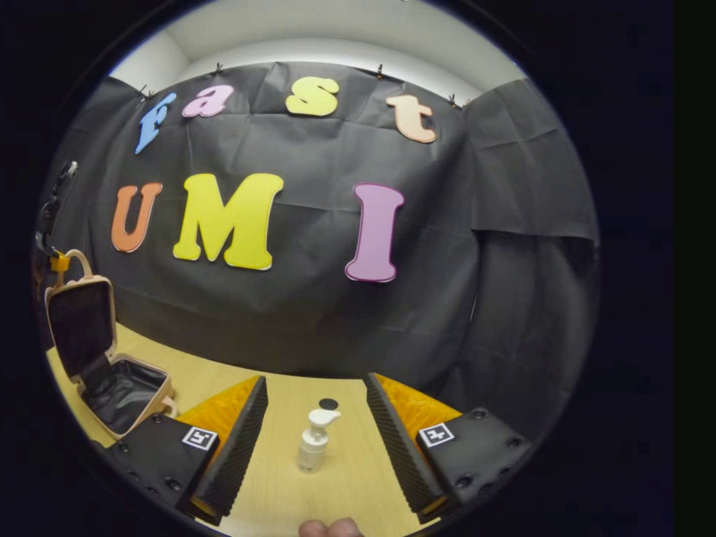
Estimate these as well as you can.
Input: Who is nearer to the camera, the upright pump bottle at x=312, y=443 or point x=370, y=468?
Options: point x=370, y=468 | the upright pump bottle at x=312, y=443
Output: the upright pump bottle at x=312, y=443
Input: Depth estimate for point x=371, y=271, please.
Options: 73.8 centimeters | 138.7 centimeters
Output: 73.8 centimeters
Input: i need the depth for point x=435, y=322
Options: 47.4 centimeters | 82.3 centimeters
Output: 82.3 centimeters
